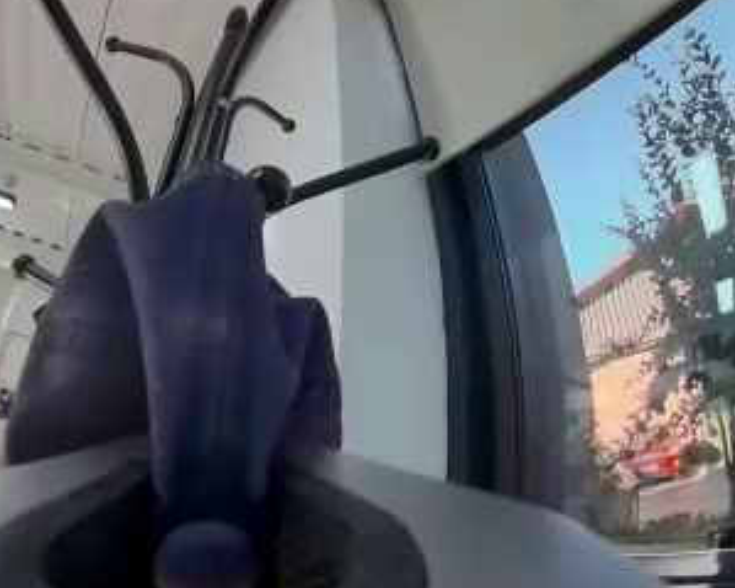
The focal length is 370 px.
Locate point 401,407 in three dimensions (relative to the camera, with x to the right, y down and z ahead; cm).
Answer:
(4.8, 14.4, 49.7)

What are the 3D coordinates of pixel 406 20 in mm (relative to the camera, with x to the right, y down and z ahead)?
(148, -669, 840)

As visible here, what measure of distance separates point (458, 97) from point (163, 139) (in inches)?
72.62

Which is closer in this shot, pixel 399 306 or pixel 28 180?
pixel 399 306

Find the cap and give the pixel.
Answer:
[183,343]

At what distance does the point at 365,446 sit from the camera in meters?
0.436

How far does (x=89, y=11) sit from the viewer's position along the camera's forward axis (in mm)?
1024

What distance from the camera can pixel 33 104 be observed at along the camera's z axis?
137.1cm

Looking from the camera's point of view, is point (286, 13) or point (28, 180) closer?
point (286, 13)

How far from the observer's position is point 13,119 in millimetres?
1417

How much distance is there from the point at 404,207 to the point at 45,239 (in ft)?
12.844

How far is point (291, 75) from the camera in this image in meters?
0.829

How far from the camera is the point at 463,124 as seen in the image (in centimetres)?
64.5

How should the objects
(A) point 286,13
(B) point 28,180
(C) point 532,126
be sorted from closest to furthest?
(C) point 532,126
(A) point 286,13
(B) point 28,180

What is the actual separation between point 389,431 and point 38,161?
8.879 ft

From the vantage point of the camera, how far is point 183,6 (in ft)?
3.715

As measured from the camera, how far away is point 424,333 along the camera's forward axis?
1.877 ft

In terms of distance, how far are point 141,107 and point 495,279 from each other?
6.363 feet
